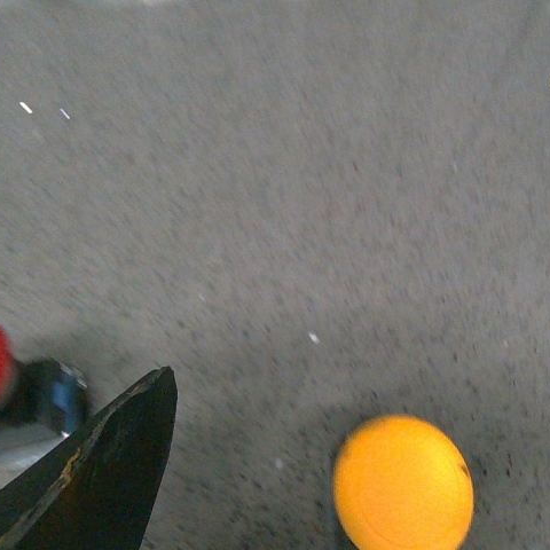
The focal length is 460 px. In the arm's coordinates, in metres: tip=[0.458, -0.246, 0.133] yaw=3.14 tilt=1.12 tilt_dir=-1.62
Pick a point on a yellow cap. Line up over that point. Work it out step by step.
Yellow cap: at (403, 493)
Where the gripper would land: (308, 477)
Gap right in the image ≈ 0.020 m
Gap up in the image ≈ -0.017 m
Image right, in the arm's axes = (cos(yaw), sin(yaw)) = (cos(3.14), sin(3.14)) = (-1.000, 0.002)
Image up, in the arm's axes = (-sin(yaw), cos(yaw)) = (-0.002, -1.000)
Move = gap right × image right + gap up × image up = 0.020 × (-1.000, 0.002) + (-0.017) × (-0.002, -1.000) = (-0.020, 0.017) m
Target = tip + move = (0.458, -0.246) + (-0.020, 0.017) = (0.438, -0.229) m
Length of the move = √((-0.020)² + 0.017²) = 0.026 m
Lined up already (within 0.02 m)? 0.026 ≥ 0.02, so no
